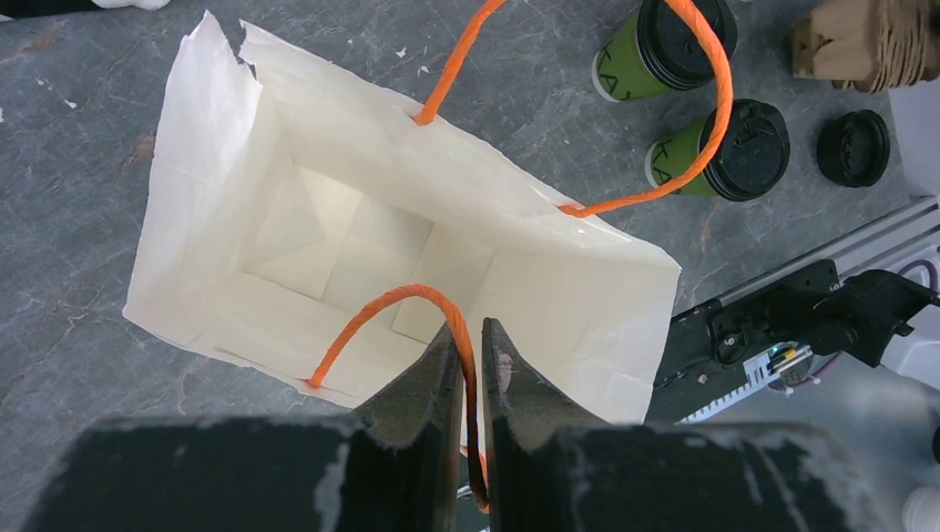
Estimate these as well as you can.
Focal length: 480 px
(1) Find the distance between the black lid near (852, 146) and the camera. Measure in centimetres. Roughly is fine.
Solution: The depth is 58 cm.
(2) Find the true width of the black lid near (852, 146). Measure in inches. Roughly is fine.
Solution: Looks like 4 in.
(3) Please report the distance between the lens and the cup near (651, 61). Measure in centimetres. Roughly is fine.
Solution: Close to 40 cm.
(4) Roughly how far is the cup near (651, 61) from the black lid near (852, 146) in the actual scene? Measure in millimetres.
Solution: I'd say 368 mm.
